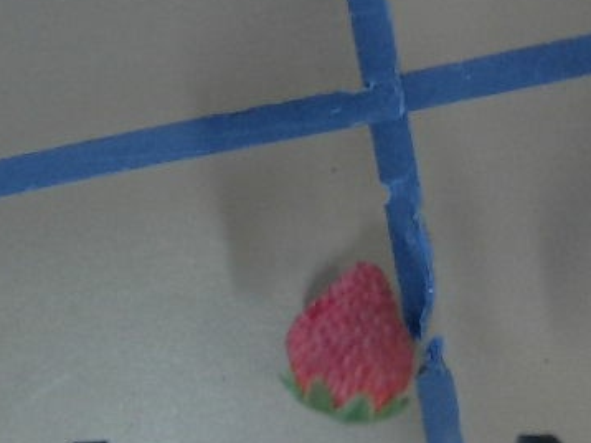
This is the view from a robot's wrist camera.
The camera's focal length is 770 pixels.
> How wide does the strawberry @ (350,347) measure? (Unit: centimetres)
3.4 cm wide.
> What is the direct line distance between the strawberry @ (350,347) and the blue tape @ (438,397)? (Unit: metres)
It's about 0.030 m.
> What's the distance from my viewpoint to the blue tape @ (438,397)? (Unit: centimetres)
Depth: 20.2 cm.
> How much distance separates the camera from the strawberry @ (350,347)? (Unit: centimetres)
It's about 19.3 cm away.
